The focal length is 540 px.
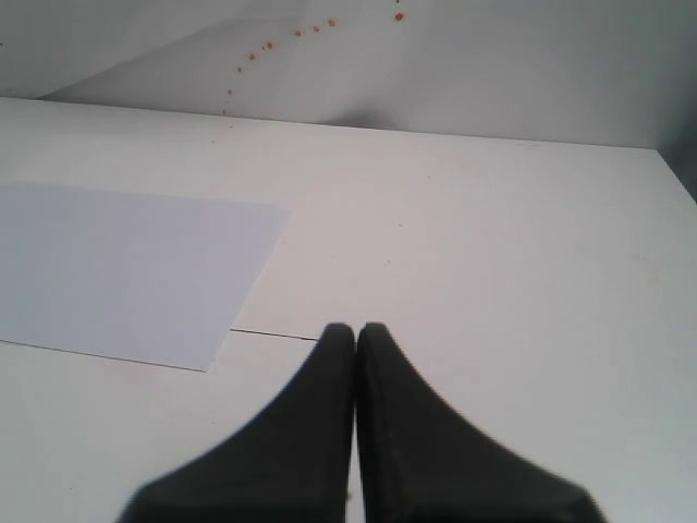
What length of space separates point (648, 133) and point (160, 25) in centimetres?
60.8

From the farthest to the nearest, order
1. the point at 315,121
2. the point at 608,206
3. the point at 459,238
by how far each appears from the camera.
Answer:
the point at 315,121, the point at 608,206, the point at 459,238

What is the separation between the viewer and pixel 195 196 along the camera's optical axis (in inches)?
21.06

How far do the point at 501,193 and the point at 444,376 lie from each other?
27.1 cm

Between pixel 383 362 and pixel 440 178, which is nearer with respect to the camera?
pixel 383 362

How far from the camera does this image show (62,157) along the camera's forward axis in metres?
0.596

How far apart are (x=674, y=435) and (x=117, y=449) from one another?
320 mm

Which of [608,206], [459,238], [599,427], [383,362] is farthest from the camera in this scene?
[608,206]

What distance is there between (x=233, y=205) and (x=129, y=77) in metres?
0.308

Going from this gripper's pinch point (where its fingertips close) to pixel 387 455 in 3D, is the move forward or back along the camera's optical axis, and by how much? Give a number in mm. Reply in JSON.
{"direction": "back", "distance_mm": 55}

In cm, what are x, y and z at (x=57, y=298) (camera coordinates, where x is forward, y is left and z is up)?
(40.1, 21.5, -4.4)

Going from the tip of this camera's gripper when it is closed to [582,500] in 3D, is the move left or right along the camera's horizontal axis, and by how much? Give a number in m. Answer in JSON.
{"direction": "right", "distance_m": 0.021}

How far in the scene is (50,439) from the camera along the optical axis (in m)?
0.302

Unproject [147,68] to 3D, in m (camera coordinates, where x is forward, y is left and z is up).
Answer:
(0.694, 0.257, 0.219)

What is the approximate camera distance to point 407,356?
36.3 centimetres

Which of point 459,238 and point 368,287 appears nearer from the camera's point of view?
point 368,287

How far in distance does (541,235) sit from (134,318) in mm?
354

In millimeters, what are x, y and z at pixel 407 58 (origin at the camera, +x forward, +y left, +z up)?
(645, -72, 216)

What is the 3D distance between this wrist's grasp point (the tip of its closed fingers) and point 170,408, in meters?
0.239

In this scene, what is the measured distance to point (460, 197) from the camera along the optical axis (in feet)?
1.812

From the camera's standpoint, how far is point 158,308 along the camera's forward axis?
39.5cm

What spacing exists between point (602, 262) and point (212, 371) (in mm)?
335

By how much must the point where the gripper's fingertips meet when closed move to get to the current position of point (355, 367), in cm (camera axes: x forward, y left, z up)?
(-2.2, 0.0, 1.0)

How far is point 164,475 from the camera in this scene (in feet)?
0.939

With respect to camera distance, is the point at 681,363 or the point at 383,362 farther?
the point at 681,363

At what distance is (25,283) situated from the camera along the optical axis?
1.357 feet

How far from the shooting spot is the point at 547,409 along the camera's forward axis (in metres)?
0.332
